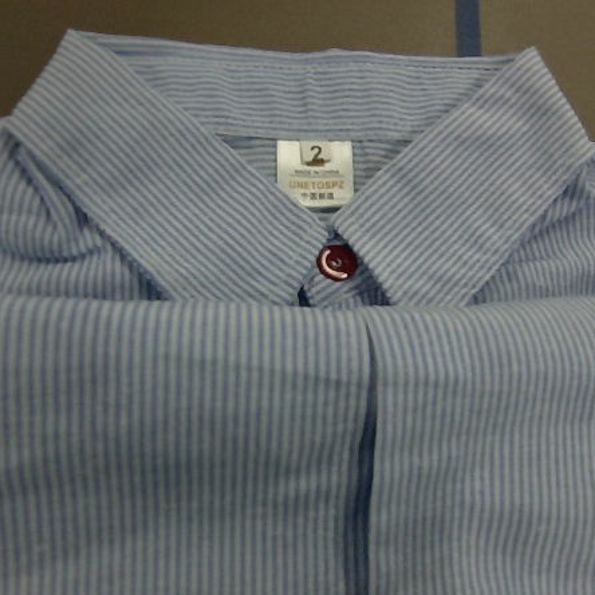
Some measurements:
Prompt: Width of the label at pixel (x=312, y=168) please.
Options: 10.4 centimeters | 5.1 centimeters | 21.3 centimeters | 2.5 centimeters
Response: 2.5 centimeters

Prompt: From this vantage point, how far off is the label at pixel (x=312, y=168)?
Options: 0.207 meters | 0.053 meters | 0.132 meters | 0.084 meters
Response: 0.207 meters

